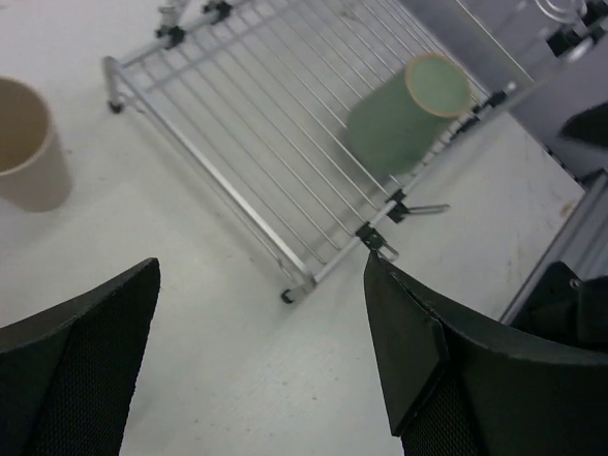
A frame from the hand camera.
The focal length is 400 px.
Which side, left or right, should the arm veer to avoid clipping the sage green cup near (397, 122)? left
Turning the photo upside down by flipping it top to bottom, on which side would the sage green cup appear, right or left? right
